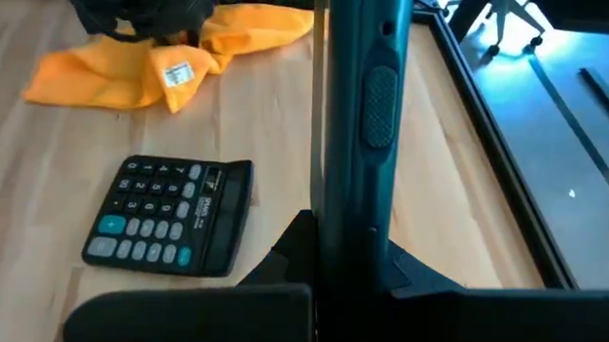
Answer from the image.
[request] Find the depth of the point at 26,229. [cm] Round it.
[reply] The camera is 30 centimetres from the point at 26,229.
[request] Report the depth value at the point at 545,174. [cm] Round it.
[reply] Roughly 153 centimetres.
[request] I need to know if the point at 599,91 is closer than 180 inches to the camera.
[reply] yes
